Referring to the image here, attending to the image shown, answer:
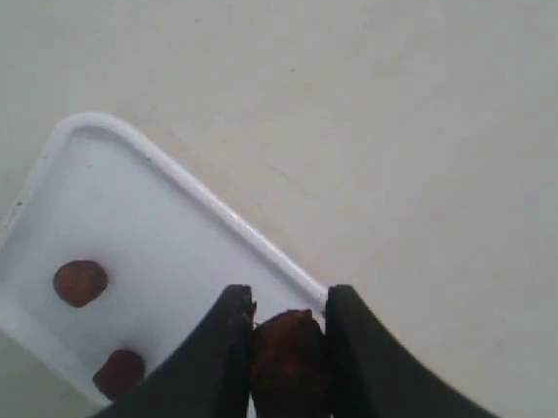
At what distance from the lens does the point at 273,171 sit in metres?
0.215

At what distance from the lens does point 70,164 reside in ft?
0.798

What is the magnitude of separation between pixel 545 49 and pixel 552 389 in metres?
0.156

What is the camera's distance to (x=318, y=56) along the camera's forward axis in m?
0.186

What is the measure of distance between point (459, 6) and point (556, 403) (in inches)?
7.36

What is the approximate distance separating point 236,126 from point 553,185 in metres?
0.129

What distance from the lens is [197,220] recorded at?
9.42 inches

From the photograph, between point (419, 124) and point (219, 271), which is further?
point (219, 271)

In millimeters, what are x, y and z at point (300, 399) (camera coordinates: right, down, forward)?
(4, 40, 103)

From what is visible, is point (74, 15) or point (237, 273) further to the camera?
point (237, 273)

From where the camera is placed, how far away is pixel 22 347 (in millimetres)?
336

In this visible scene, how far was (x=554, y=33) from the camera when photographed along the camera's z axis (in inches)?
6.33

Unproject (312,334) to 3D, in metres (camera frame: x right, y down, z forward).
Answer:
(0.008, 0.028, 0.111)

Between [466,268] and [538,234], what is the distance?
3.2cm

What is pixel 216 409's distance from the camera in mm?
70

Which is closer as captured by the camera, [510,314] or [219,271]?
[510,314]

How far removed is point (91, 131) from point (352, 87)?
0.410 feet

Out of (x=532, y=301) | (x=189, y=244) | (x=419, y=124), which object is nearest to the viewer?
(x=419, y=124)

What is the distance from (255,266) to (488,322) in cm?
11.1

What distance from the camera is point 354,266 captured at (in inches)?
8.95

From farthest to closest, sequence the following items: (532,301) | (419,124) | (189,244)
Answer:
(189,244) → (532,301) → (419,124)

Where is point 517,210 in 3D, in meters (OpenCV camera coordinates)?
(0.095, 0.001, 0.193)

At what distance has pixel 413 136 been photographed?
0.191 m
